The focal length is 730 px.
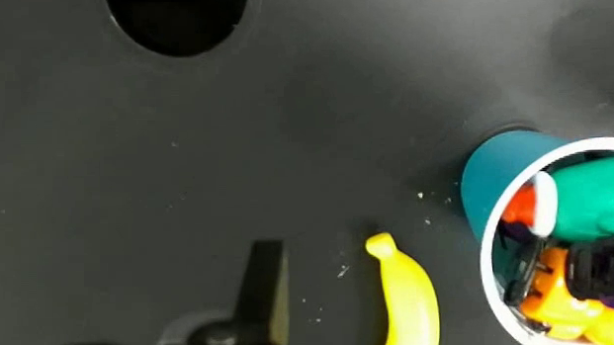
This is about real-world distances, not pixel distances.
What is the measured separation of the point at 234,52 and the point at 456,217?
0.509 ft

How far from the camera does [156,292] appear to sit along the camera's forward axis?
0.42 metres

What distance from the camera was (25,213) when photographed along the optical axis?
0.41 meters

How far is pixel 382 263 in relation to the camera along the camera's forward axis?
408mm

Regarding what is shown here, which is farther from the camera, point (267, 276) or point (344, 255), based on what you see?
point (344, 255)

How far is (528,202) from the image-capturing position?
0.30 meters

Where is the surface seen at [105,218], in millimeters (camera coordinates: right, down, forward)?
(-111, 26, 409)

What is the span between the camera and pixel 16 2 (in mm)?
377

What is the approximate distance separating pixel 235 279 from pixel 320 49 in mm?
140

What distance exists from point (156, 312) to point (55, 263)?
6.2 cm

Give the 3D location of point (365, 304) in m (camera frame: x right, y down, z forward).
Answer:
(0.035, 0.079, 0.427)

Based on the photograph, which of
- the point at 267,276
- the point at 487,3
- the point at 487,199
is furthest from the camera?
the point at 487,3

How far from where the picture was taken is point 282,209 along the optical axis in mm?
410

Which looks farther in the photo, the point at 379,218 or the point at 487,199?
the point at 379,218

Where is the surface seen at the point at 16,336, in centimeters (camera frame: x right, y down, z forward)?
(-16.7, 9.5, 42.6)

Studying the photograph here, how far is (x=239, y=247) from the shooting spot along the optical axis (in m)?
0.41

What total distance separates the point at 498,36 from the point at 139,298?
249 mm

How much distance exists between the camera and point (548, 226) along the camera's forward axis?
0.30m

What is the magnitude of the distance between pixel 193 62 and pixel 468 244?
0.610 feet

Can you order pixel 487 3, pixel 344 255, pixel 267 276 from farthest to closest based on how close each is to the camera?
pixel 344 255
pixel 487 3
pixel 267 276

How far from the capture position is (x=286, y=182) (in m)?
0.41

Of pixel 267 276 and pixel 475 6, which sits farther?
pixel 475 6

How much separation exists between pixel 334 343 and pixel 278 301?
0.31m
